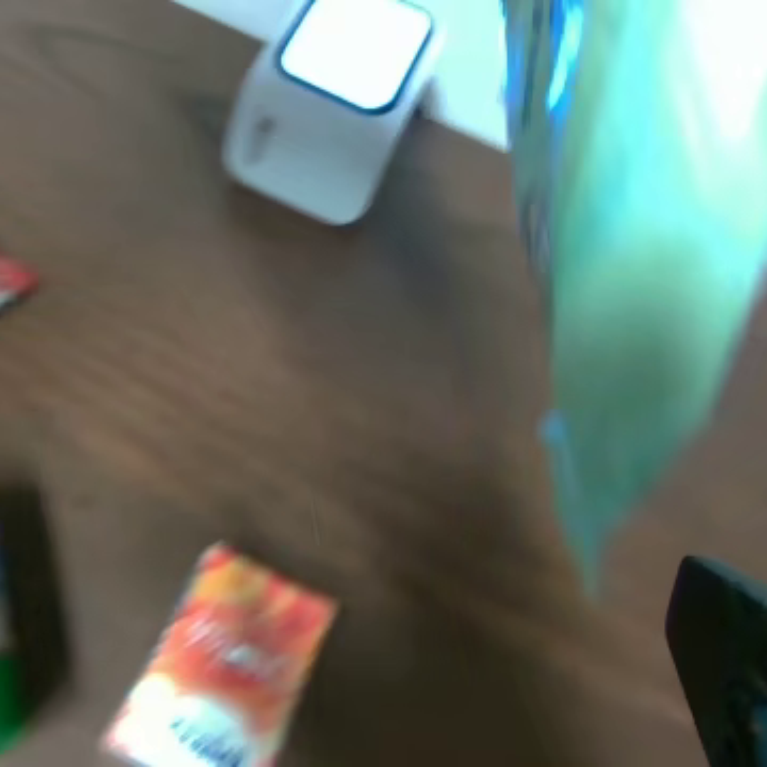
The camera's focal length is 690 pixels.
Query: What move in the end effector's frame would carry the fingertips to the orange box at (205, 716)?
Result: 3.2 cm to the left; 11.8 cm down; 8.4 cm forward
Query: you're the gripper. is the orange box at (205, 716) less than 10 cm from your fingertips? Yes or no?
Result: no
